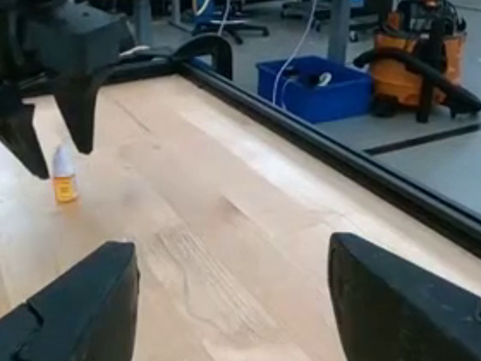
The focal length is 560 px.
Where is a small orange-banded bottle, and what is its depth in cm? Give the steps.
Location: (66, 191)
Edge pixels: (60, 145), (66, 201)
Apparent size = sqrt((66 - 60)^2 + (201 - 145)^2) = 56 px
Physical size: about 4.7 cm
Depth = focal length * physical size / apparent size = 560 * 4.7 / 56 = 47.0 cm
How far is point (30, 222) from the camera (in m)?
0.43
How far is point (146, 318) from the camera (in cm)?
32.9
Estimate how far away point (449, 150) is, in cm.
240.5
